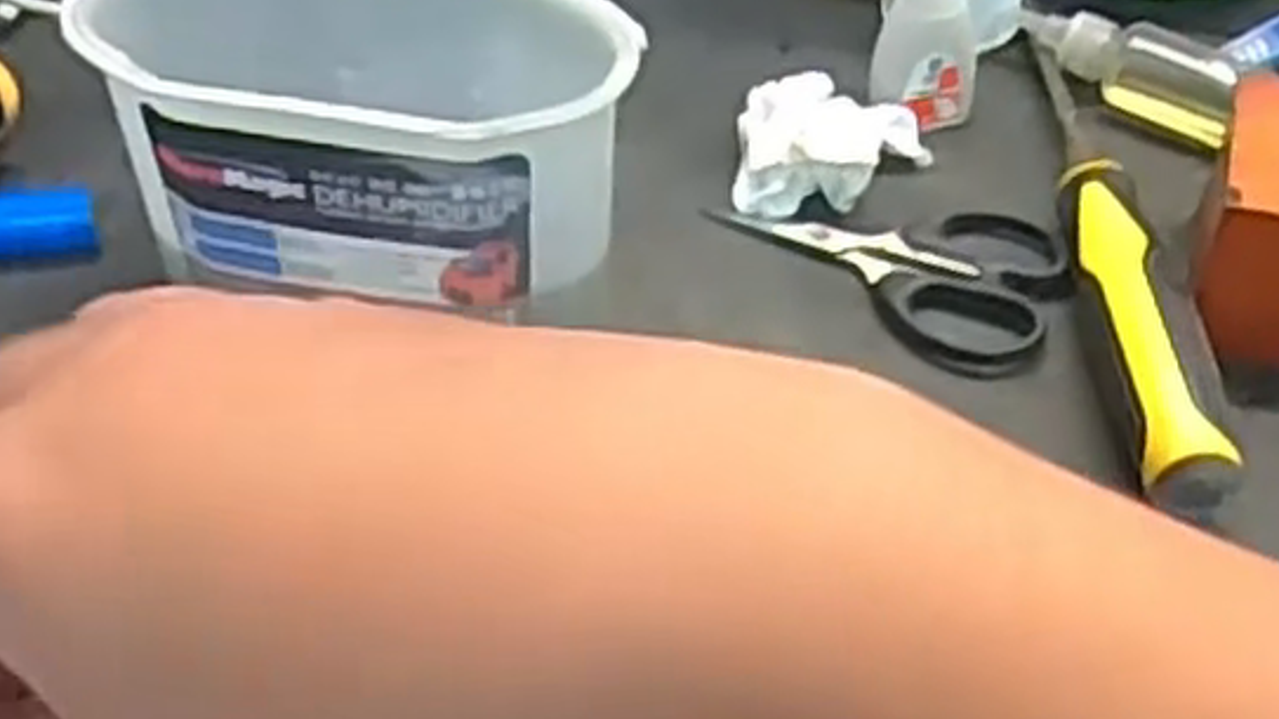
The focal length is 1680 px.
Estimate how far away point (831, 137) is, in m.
0.527
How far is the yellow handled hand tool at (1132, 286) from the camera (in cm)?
51.3
